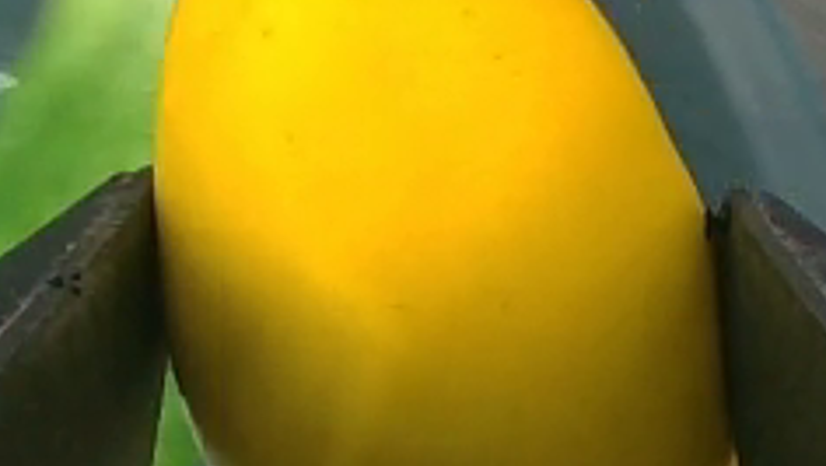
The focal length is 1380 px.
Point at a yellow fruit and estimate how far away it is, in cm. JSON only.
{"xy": [460, 376], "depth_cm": 11.6}
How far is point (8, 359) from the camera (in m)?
0.095
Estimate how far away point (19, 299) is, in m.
0.107
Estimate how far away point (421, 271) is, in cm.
11.7
